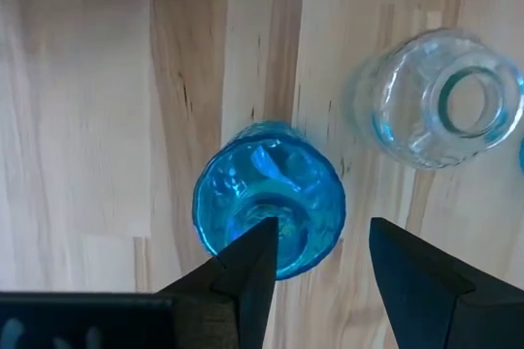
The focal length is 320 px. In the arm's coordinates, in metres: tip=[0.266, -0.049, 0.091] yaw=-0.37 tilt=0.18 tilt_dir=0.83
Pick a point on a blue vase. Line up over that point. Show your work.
Blue vase: pixel (269, 177)
Spot straight below the gripper: (322, 217)
Offset right in the picture ~ -0.021 m
Offset up in the picture ~ 0.015 m
Picture right, in the arm's axes = (cos(yaw), sin(yaw)) = (cos(-0.37), sin(-0.37)) = (0.932, -0.362)
Picture up, in the arm's axes = (-sin(yaw), cos(yaw)) = (0.362, 0.932)
Move = offset right * picture right + offset up * picture up = -0.021 * (0.932, -0.362) + 0.015 * (0.362, 0.932) = (-0.014, 0.022) m
New position = tip + move = (0.266, -0.049) + (-0.014, 0.022) = (0.252, -0.027) m
Length of the move = sqrt((-0.014)**2 + 0.022**2) = 0.026 m
Already lined up (within 0.02 m)? 0.026 >= 0.02, so no
